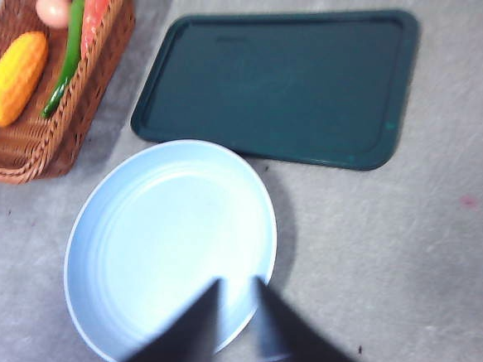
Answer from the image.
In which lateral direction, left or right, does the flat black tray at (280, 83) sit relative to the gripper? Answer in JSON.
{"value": "right"}
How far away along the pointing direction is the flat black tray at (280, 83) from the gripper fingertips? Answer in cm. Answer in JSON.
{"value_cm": 27.6}
